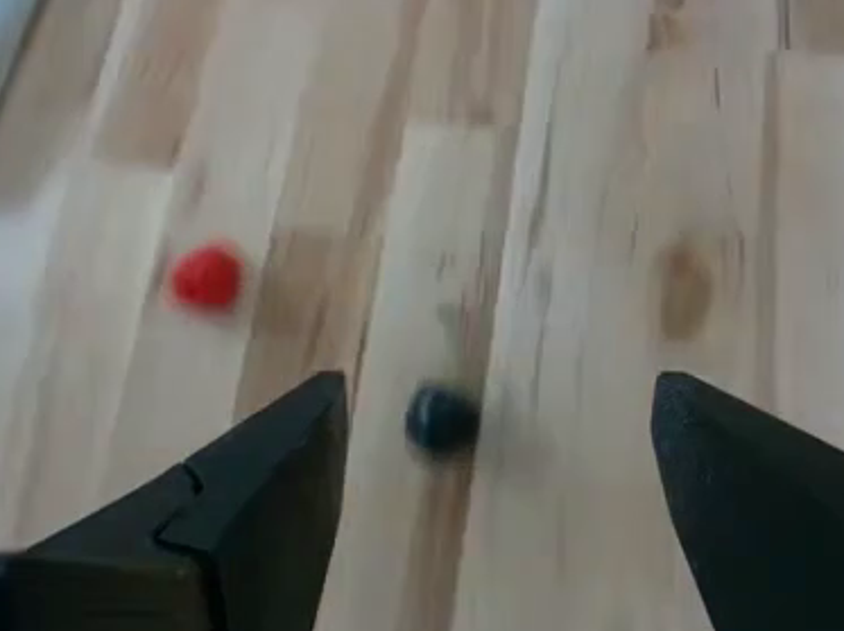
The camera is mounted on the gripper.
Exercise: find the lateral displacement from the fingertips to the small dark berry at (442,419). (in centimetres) 1.3 to the left
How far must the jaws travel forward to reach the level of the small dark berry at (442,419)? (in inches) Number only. 4.3
